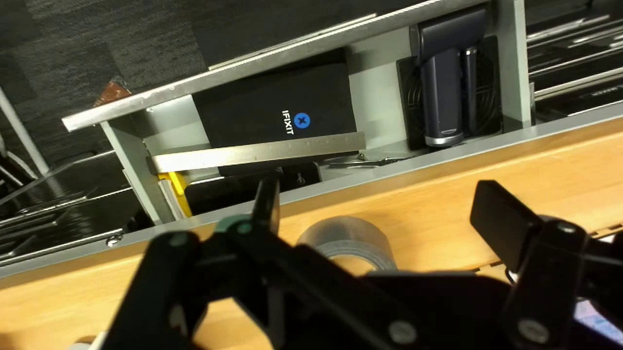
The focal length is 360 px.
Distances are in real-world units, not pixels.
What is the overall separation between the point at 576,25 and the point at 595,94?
0.154 m

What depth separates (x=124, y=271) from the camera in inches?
17.40

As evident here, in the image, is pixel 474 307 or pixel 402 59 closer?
pixel 474 307

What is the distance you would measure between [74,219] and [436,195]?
55.6 cm

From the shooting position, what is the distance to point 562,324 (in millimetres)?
70

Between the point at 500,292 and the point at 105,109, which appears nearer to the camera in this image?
the point at 500,292

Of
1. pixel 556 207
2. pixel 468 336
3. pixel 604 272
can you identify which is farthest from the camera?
pixel 556 207

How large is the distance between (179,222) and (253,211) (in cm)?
40.1

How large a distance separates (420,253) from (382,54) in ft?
0.865

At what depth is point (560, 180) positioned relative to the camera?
395 millimetres

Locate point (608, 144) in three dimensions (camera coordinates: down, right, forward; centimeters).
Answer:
(-3.5, 31.3, 37.9)

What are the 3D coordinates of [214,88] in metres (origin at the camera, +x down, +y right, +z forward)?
(-0.115, -0.129, 0.465)

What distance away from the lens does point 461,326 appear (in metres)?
0.079

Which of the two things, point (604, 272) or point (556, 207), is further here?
point (556, 207)

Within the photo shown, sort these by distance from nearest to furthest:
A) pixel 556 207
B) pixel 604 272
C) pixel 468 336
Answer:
pixel 468 336 < pixel 604 272 < pixel 556 207

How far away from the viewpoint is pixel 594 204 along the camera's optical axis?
405 mm

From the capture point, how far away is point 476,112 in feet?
1.531

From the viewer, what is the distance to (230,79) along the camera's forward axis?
423 millimetres

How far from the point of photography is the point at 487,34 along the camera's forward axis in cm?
45.0

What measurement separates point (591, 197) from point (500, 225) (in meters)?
0.356

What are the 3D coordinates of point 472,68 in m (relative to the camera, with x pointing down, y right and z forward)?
(-0.133, 0.196, 0.439)

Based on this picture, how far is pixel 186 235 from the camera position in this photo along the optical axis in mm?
108

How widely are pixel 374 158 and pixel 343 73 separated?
5.21 inches
